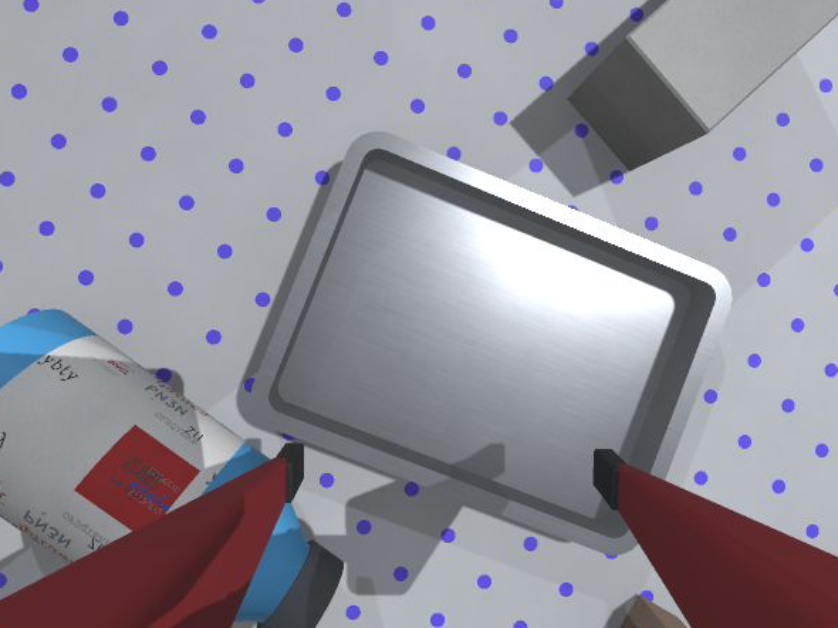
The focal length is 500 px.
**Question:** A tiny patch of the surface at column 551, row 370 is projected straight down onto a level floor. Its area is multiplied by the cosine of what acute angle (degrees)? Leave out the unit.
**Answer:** 0

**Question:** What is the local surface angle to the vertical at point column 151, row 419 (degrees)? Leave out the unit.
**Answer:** 29

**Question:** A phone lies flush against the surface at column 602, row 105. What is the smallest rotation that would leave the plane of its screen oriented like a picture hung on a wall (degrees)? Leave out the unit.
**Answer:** 0

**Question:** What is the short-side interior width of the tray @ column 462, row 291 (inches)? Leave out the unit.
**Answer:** 3.9

